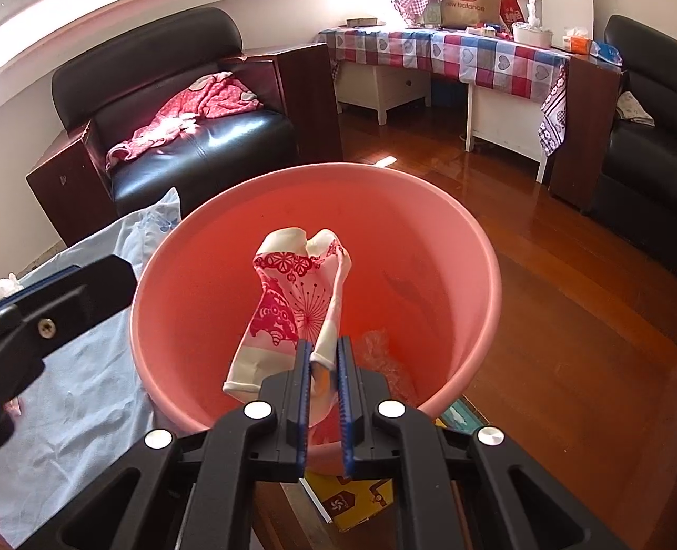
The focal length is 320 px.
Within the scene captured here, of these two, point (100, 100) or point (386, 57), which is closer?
point (100, 100)

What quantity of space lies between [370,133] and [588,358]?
1.366 m

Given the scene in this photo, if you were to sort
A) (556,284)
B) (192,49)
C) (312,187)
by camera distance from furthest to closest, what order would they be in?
(192,49) → (556,284) → (312,187)

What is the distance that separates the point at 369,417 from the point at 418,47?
1453 mm

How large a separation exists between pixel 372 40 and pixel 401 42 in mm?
176

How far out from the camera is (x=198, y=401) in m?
0.168

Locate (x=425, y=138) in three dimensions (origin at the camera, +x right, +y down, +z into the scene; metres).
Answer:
(0.427, -0.653, 1.428)

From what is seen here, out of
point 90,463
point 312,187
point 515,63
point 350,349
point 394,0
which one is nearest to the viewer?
point 350,349

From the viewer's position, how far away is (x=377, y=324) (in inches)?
13.84

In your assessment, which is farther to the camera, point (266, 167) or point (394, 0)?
point (394, 0)

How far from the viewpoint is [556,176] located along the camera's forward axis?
0.938 metres

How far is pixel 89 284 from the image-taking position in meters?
0.077

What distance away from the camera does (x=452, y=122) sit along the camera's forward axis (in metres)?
1.541

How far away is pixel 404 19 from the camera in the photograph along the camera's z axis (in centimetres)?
118.9

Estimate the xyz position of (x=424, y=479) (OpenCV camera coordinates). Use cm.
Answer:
(1.8, 4.2, 5.5)

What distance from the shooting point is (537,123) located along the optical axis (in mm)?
946

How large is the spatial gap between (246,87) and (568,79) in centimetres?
109.7

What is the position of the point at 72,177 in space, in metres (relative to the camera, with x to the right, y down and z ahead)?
(-0.638, -0.230, 0.560)

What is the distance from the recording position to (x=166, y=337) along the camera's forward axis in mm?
185

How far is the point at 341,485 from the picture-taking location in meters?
0.291

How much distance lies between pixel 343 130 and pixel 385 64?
426mm

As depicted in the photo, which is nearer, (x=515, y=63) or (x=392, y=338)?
(x=392, y=338)

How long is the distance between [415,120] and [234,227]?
163.9cm
